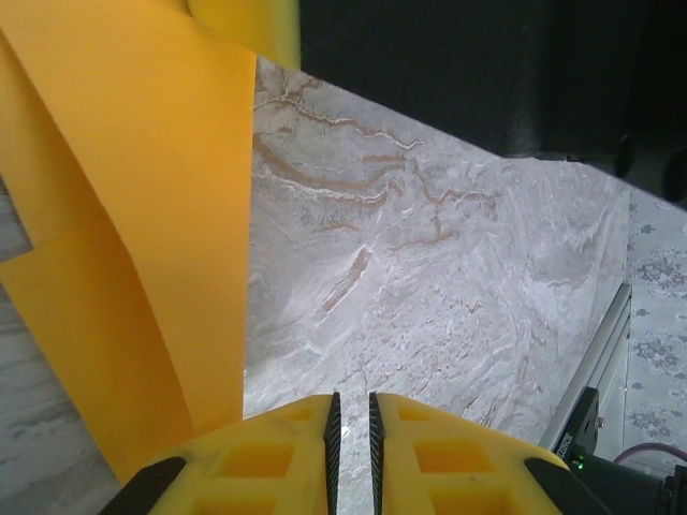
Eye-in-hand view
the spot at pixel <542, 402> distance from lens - 294 mm
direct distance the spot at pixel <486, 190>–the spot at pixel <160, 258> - 152 mm
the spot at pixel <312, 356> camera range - 118 mm
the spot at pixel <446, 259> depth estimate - 170 mm
